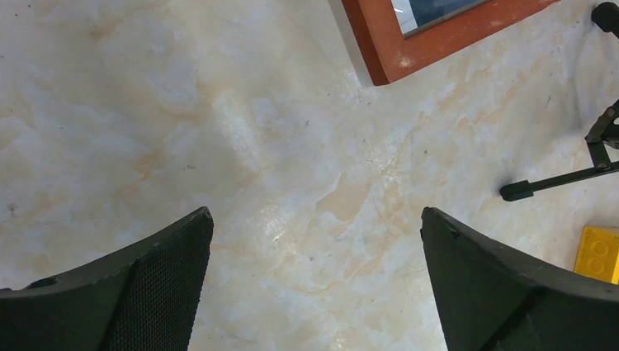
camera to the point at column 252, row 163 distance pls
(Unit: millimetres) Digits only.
219

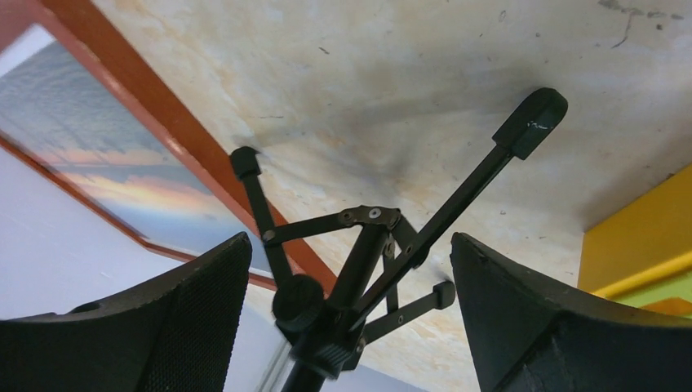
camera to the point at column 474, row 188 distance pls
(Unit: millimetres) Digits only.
114

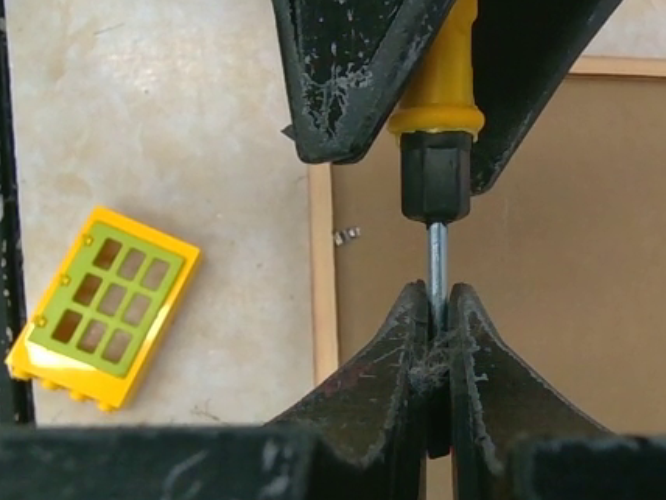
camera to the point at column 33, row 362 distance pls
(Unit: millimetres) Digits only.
399

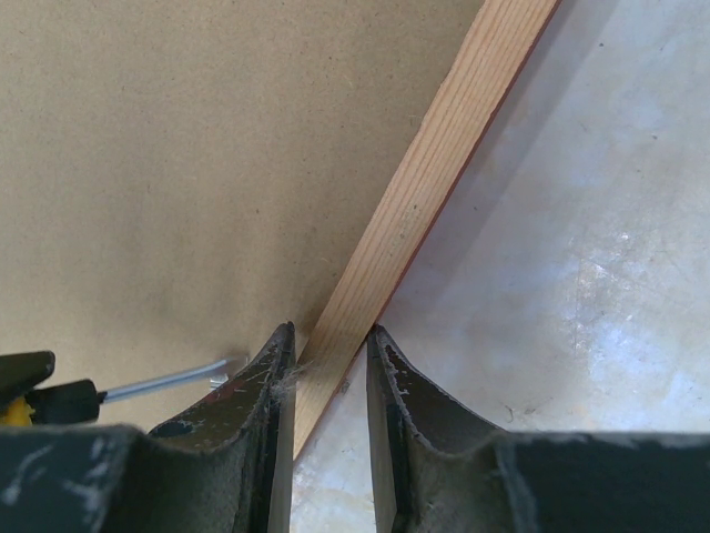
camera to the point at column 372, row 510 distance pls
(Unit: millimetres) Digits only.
172

